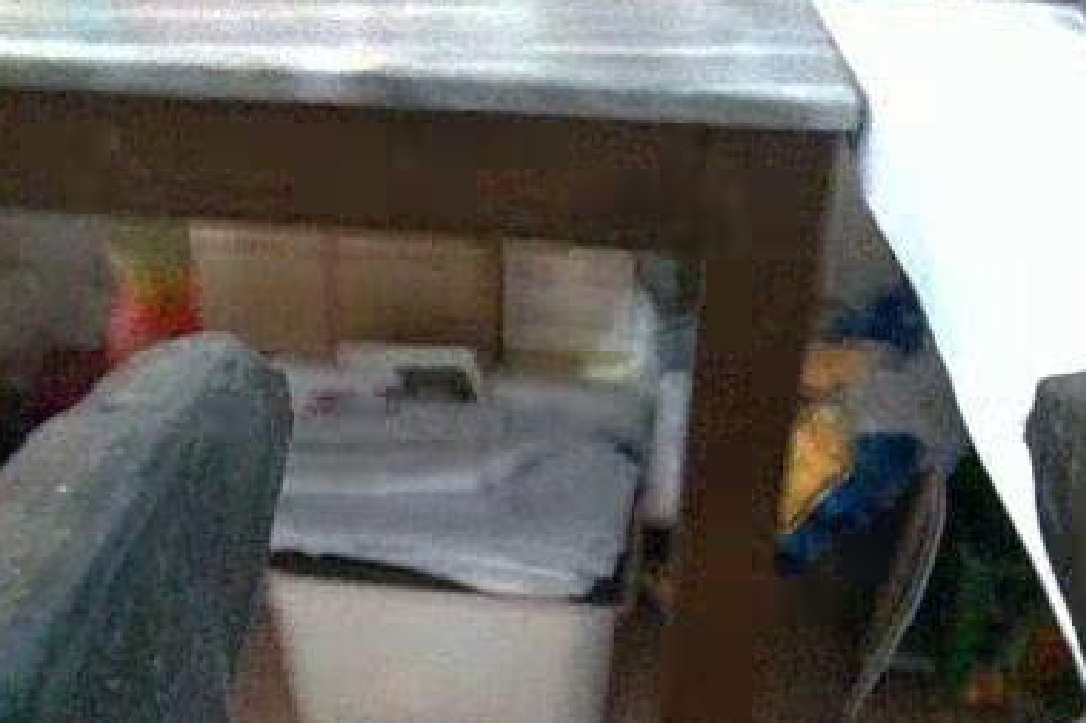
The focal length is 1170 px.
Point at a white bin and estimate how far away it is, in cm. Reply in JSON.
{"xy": [392, 667], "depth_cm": 103.4}
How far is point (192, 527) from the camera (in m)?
0.08
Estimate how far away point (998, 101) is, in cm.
53.0
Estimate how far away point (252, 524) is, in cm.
8.9
